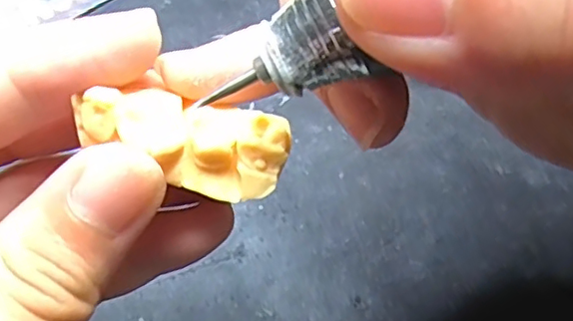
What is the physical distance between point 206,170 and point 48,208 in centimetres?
2.7

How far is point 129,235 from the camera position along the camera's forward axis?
102 millimetres

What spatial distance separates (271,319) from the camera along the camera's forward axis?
0.193 m

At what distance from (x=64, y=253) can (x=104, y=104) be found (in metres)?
0.025

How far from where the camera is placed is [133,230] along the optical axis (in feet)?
0.336

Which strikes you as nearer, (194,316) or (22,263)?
(22,263)

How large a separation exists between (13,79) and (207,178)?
0.115 feet

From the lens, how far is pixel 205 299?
0.197 meters

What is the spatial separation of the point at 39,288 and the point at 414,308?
0.132m

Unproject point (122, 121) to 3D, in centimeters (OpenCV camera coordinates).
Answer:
(-2.7, -0.7, 9.8)

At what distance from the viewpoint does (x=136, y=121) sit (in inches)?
3.87

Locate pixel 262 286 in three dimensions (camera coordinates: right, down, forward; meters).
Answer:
(-0.008, 0.042, 0.198)

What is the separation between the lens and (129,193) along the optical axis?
0.098 m

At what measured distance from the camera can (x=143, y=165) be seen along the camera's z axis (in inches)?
3.84

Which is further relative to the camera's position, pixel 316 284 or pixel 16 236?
pixel 316 284

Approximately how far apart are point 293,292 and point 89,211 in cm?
11.2

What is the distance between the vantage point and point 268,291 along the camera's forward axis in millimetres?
197

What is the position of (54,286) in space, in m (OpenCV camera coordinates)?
(-0.037, 0.020, 0.095)

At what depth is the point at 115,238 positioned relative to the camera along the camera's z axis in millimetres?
101

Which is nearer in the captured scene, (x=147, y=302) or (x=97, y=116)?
(x=97, y=116)
